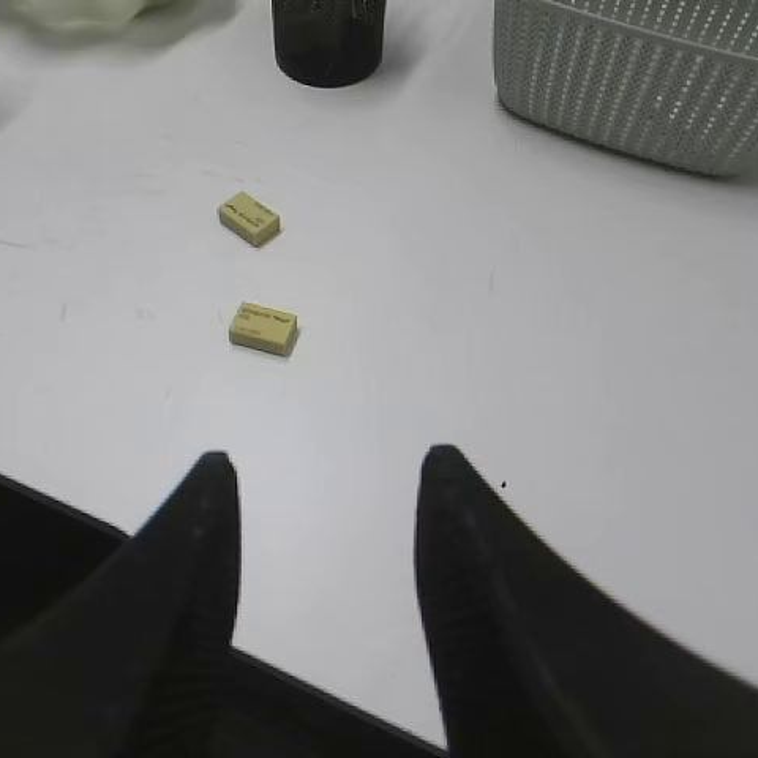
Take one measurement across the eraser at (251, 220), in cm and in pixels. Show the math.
Real size ~ 3.3 cm
Edges: (225, 202), (273, 236)
Apparent size = sqrt((273 - 225)**2 + (236 - 202)**2) = 59 px
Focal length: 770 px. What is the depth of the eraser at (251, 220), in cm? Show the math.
Distance = focal length * real size / apparent size = 770 * 3.3 / 59 = 43.1 cm
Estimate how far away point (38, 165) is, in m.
0.465
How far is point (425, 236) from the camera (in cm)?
43.7
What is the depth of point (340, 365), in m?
0.385
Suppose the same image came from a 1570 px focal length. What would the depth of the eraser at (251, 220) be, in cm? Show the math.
Distance = focal length * real size / apparent size = 1570 * 3.3 / 59 = 87.8 cm
